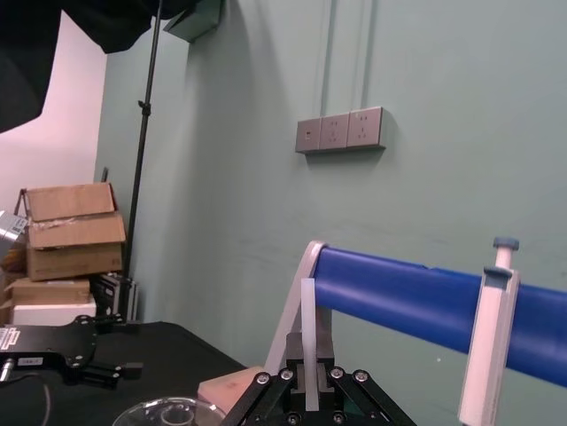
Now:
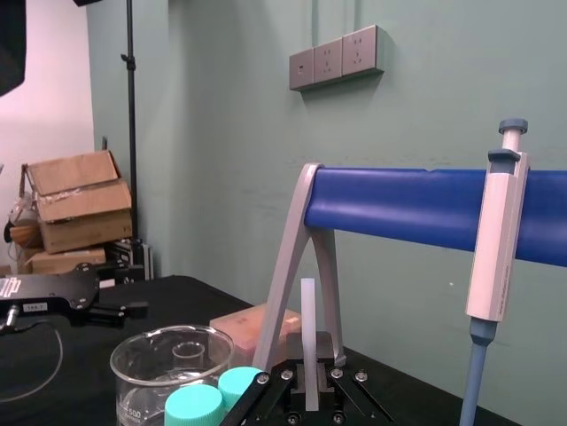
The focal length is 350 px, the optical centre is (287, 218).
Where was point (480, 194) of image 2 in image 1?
[475, 300]
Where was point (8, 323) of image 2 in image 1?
[2, 378]
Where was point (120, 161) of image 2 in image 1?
[119, 194]
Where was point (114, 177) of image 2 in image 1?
[111, 209]
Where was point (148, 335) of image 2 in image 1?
[146, 405]
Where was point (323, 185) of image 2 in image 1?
[327, 265]
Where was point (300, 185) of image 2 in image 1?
[305, 261]
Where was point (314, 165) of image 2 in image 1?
[319, 244]
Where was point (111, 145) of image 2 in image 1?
[111, 177]
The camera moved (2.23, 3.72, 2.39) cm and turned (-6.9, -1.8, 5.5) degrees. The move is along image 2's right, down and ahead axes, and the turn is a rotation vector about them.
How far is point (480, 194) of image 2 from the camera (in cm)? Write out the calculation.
Same point in image 1: (475, 300)
Lens distortion: small
With the camera's turn undone = (475, 300) rotated by (6.9, 1.8, -5.5) degrees = (491, 239)
Parallax in y = 239 - 194 = 45 px
Pixels from centre = 239 - 218 = 21 px
Depth = (focal length × move down - pixels from centre × move ahead) / parallax = (350 × 3.72 - 21 × 2.39) / 45 = (1302 - 50.19) / 45 = 1251.81 / 45 = 27.8 cm
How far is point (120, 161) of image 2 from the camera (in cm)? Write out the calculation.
Same point in image 1: (119, 194)
Lens distortion: small
With the camera's turn undone = (119, 194) rotated by (6.9, 1.8, -5.5) degrees = (127, 168)
Parallax in x = 127 - 120 = 7 px, too small to triangulate
Depth by eye ≈ 208.5 cm
